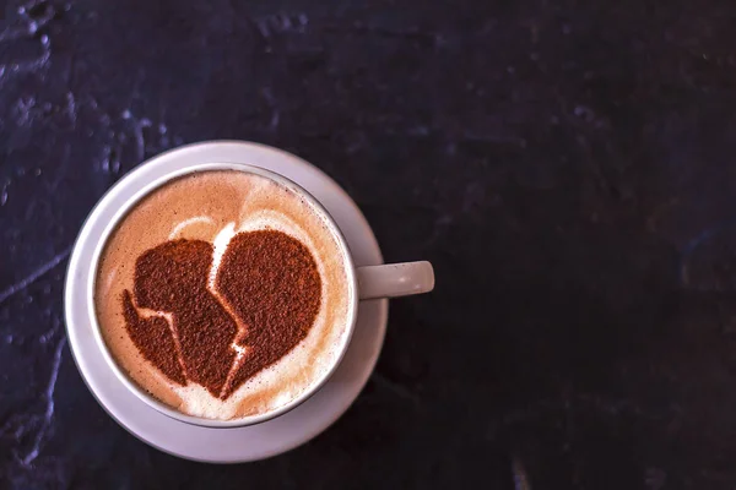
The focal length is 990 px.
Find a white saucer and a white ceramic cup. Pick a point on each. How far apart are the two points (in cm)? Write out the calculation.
White saucer: pixel (247, 435), depth ≈ 38.7 cm
White ceramic cup: pixel (356, 293), depth ≈ 35.5 cm
Difference across the image ≈ 7.2 cm
Depth difference = 38.7 − 35.5 = 3.2 cm
Straight-line distance = √(difference across the image² + depth difference²) = √(7.2² + 3.2²) = 7.9 cm
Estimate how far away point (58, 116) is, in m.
0.43
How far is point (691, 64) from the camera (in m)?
0.45
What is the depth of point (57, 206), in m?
0.42
